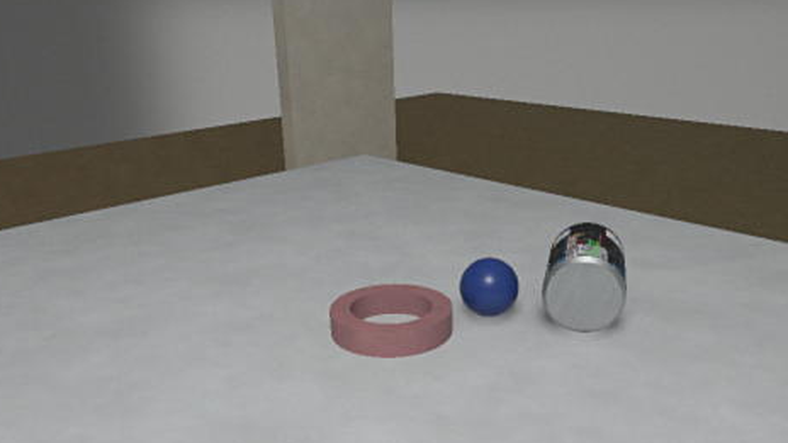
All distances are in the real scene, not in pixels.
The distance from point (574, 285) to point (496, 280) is 2.8 inches.
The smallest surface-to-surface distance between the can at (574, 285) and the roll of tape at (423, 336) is 3.2 inches.
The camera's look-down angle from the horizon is 17°.
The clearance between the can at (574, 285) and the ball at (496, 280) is 0.9 inches.
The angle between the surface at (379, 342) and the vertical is 1°.
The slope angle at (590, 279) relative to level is 90°.
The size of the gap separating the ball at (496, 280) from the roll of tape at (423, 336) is 0.5 inches.
